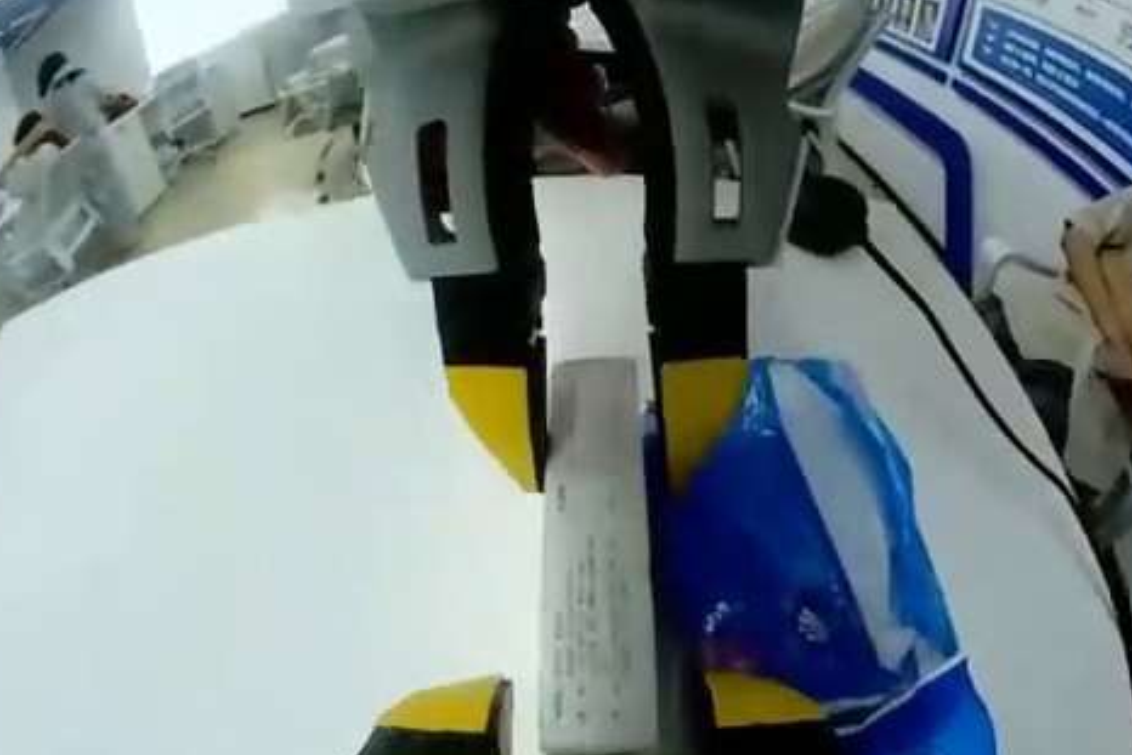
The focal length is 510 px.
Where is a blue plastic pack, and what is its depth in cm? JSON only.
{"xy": [829, 578], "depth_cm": 13.1}
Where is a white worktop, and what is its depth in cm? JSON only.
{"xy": [173, 554], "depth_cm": 17.9}
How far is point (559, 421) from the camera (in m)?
0.151
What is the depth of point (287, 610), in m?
0.172
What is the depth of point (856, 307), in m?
0.283
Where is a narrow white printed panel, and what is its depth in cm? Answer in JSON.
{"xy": [598, 566], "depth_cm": 12.3}
